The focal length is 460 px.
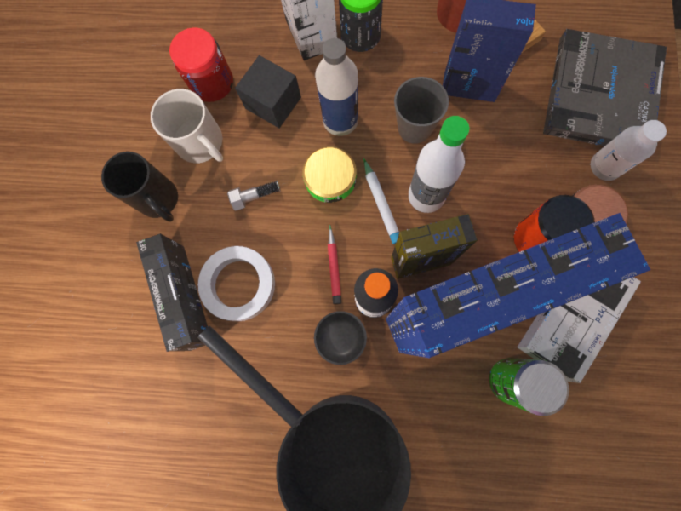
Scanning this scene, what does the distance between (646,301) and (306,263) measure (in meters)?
0.52

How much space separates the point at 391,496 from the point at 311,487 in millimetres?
116

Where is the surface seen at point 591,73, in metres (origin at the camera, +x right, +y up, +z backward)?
(0.404, 0.293, -0.739)

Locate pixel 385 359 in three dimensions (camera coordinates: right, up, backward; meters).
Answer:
(0.068, -0.158, -0.693)

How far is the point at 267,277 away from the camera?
0.70m

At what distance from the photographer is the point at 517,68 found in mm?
776

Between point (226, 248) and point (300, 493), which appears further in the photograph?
point (226, 248)

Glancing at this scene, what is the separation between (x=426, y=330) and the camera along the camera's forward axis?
1.280 feet

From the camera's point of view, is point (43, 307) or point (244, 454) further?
point (43, 307)

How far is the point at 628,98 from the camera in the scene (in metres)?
0.73

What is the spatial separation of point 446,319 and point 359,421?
13.58 inches

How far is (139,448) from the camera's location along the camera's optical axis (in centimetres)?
68.4

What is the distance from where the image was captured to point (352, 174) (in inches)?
28.16

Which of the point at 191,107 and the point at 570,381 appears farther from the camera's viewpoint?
the point at 191,107

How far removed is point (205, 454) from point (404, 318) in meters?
0.42

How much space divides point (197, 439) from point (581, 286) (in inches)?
22.29

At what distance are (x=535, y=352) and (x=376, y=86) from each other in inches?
19.41

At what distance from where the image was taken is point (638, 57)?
2.429 ft

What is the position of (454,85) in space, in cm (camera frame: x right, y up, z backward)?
(18.5, 27.4, -73.9)

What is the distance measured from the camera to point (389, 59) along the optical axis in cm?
79.0

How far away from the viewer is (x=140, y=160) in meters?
0.69
